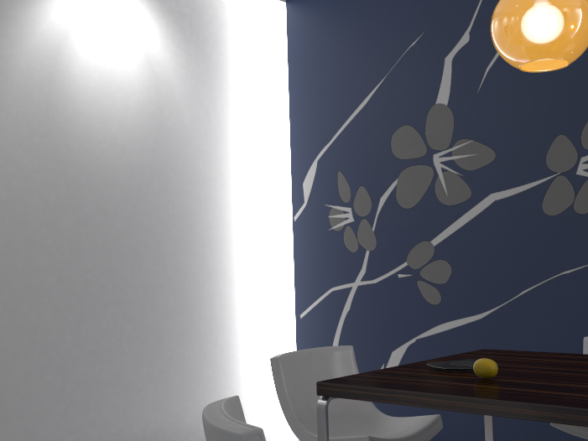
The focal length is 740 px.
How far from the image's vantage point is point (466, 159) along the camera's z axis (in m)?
4.53

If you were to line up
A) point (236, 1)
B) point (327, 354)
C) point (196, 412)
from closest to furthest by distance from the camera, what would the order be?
point (327, 354) → point (196, 412) → point (236, 1)

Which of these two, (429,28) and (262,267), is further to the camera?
(262,267)

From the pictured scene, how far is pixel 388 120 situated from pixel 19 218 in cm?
238

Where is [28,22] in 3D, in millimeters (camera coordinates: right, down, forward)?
(-1567, -1171, 4508)

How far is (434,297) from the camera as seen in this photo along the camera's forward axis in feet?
15.3

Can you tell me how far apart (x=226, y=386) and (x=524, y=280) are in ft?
7.59

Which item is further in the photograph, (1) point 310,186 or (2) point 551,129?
(1) point 310,186

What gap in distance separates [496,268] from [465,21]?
1.54m

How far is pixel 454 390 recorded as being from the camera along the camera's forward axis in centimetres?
225

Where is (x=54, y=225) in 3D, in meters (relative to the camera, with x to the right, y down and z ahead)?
(-1.43, 0.03, 4.53)

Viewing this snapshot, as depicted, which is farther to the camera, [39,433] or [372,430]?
[39,433]

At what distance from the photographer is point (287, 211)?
595 cm

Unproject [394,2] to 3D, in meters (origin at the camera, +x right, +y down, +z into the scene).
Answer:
(0.67, -1.45, 4.95)

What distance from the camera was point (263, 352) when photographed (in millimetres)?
5665

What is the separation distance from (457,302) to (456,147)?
956mm

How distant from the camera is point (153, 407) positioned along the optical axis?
16.2 feet

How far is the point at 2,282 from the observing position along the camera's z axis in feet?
14.0

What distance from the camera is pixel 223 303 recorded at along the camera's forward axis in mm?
5416

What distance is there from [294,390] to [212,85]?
9.57 feet

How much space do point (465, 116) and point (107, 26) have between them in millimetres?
2364

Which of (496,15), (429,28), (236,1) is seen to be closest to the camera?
(496,15)

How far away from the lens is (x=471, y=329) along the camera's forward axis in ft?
14.6
